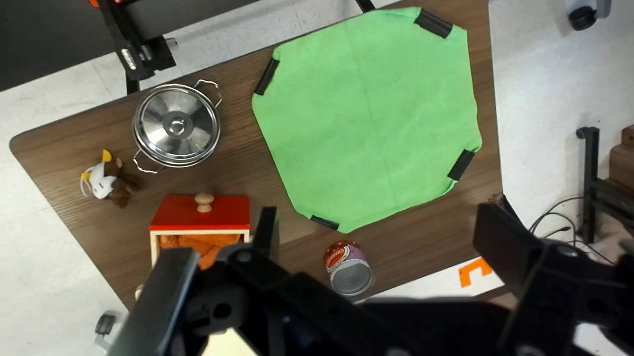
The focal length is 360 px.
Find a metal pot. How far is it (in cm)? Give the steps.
Position in the image: (175, 122)
Endpoints: (132, 126), (219, 126)
Size in the image = 219 - 132 = 87 px
Actual size ≈ 10.0 cm
Depth = focal length * actual size / size in the image = 360 * 10.0 / 87 = 41.4 cm
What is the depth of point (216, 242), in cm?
47.1
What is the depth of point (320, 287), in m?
0.091
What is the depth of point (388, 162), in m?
0.537
